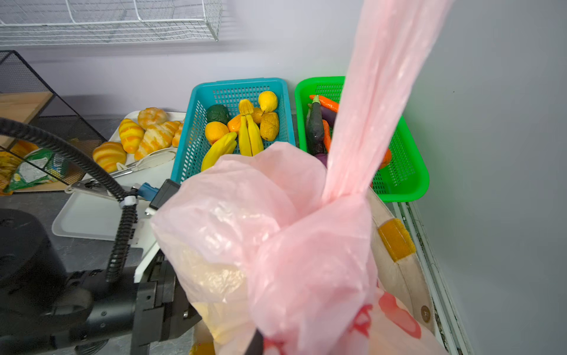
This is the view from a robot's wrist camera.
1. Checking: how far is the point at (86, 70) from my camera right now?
About 56.5 centimetres
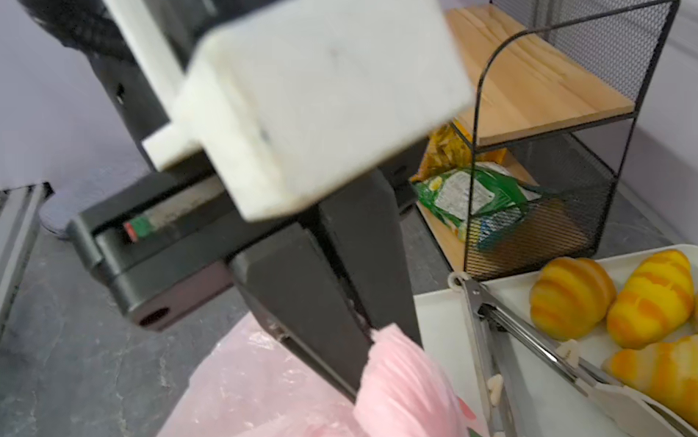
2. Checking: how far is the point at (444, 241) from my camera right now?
About 54.4 centimetres
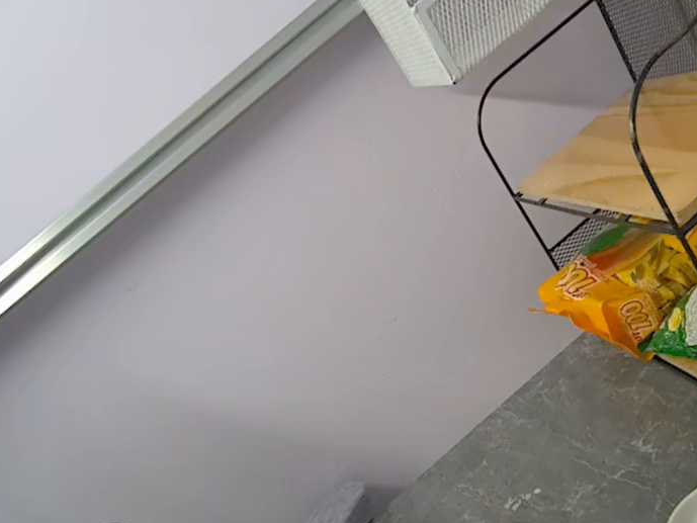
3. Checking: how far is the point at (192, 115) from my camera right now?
About 66.8 centimetres
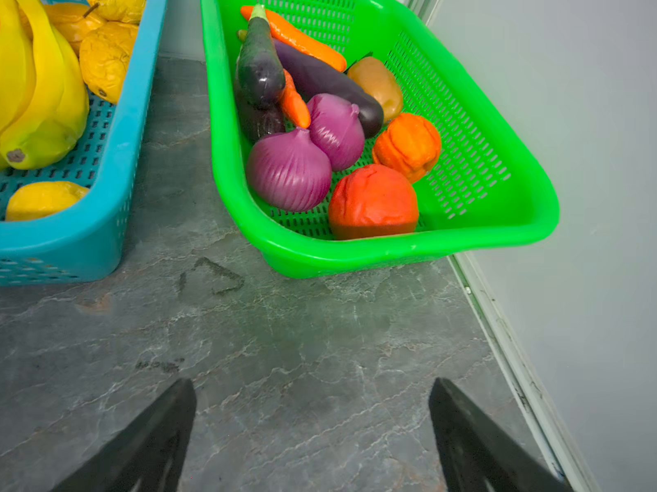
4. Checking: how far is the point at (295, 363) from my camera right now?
About 20.2 centimetres
